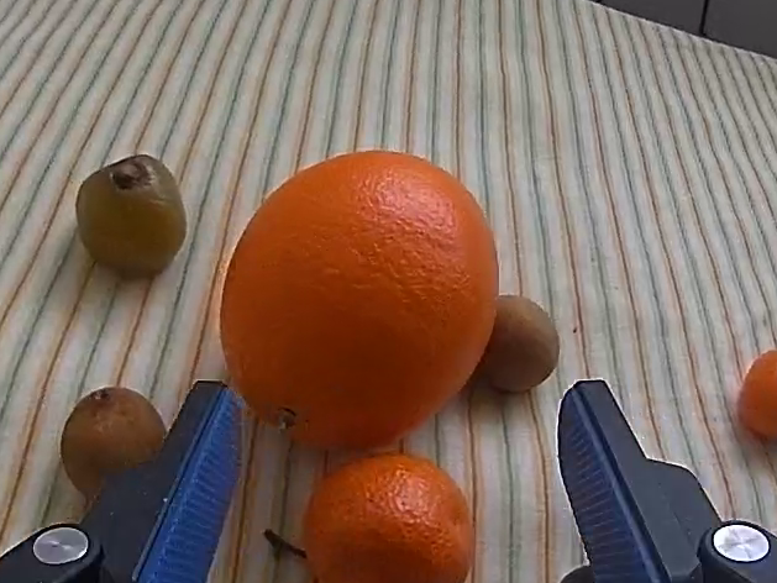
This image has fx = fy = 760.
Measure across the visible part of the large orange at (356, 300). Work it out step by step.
Real size: about 6.2 cm
Endpoints: (221, 300), (494, 300)
Size in pixels = 494 - 221 = 273 px
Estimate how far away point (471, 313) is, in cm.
16.8
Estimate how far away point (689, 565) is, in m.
0.072
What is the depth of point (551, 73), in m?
0.319
